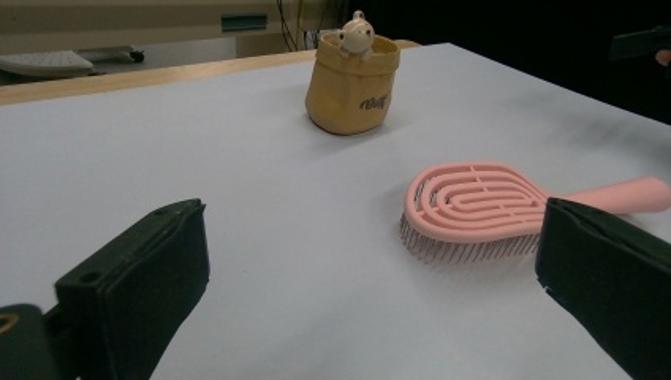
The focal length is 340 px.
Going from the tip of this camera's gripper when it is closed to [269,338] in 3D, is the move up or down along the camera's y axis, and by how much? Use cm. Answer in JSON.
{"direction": "down", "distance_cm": 6.5}

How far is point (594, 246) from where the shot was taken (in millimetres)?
67

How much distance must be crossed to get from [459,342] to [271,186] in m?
0.161

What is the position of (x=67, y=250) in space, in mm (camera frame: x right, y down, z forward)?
(-150, 34, 190)

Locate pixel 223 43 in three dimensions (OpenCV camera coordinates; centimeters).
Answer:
(-75.0, -98.1, 228.3)

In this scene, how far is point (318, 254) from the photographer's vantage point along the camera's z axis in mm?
213

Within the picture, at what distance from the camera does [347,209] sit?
249 mm

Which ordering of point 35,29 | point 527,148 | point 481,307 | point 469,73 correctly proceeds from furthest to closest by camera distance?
point 35,29 > point 469,73 > point 527,148 > point 481,307

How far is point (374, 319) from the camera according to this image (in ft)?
0.601

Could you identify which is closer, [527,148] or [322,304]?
[322,304]

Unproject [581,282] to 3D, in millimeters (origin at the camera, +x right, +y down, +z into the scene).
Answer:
(51, 19, 71)

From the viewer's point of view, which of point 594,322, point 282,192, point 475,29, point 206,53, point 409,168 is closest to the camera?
point 594,322

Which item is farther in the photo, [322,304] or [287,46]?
[287,46]

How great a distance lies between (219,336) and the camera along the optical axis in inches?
6.46

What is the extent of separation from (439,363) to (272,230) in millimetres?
122

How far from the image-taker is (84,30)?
1.145 metres

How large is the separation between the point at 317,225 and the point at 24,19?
4.410 ft

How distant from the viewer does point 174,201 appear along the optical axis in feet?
0.757

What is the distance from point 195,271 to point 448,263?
0.585 ft

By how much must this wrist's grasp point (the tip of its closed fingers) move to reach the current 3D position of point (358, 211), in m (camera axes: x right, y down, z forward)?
(0.006, 0.008, 0.136)

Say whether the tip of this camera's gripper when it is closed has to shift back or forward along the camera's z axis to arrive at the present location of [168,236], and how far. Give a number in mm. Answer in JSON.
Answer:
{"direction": "back", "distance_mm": 44}

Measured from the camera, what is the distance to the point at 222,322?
170 mm

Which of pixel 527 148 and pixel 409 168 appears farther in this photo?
pixel 527 148

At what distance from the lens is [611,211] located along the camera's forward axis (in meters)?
0.258

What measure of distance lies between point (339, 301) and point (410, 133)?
8.63 inches

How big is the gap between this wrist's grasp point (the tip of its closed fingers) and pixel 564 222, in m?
0.056

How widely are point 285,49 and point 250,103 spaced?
1.485m
